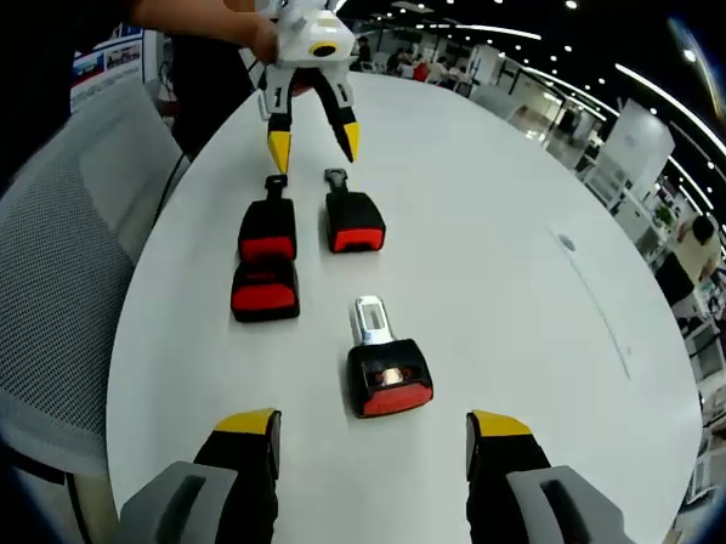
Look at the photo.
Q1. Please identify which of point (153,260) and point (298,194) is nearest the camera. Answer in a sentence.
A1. Of point (153,260) and point (298,194), the shallower in depth is point (153,260).

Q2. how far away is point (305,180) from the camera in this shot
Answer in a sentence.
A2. From the viewpoint of this photo, point (305,180) is 12.4 inches away.

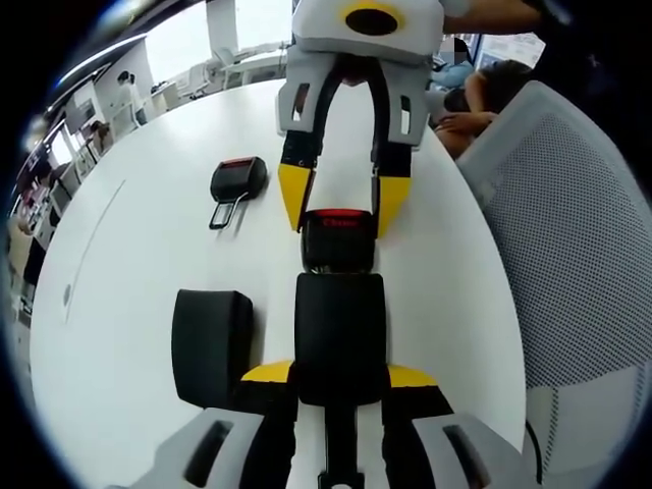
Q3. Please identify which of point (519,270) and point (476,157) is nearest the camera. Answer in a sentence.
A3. Of point (519,270) and point (476,157), the shallower in depth is point (519,270).

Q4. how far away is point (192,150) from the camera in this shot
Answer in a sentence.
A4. From the viewpoint of this photo, point (192,150) is 10.3 inches away.

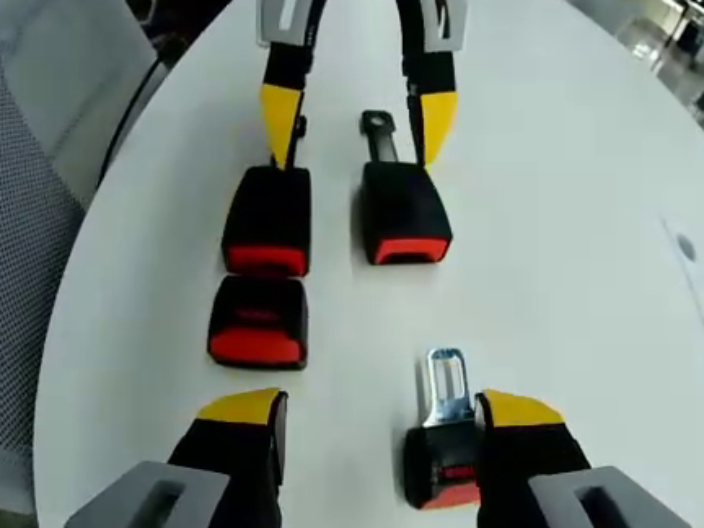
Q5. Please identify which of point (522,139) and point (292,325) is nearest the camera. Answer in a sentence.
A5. Of point (522,139) and point (292,325), the shallower in depth is point (292,325).

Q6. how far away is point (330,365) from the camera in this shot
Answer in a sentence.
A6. From the viewpoint of this photo, point (330,365) is 7.4 inches away.

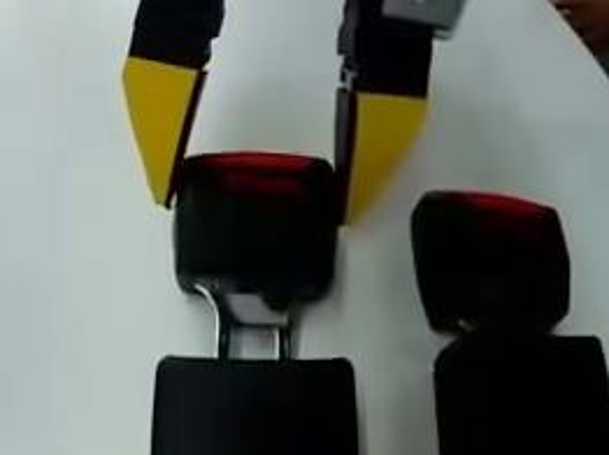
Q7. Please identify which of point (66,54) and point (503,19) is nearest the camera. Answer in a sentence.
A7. Of point (66,54) and point (503,19), the shallower in depth is point (66,54).

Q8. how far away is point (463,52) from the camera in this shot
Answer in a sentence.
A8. From the viewpoint of this photo, point (463,52) is 10.5 inches away.

